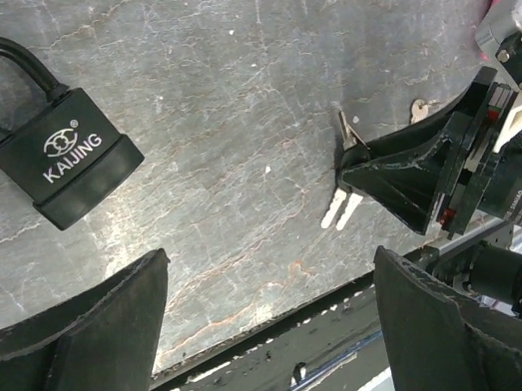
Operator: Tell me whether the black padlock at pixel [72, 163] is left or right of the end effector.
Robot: To center on the black padlock at pixel [72, 163], the arm must translate left.
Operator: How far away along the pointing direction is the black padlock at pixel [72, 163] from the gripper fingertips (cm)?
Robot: The approach-axis offset between the TCP and the black padlock at pixel [72, 163] is 6.6 cm.
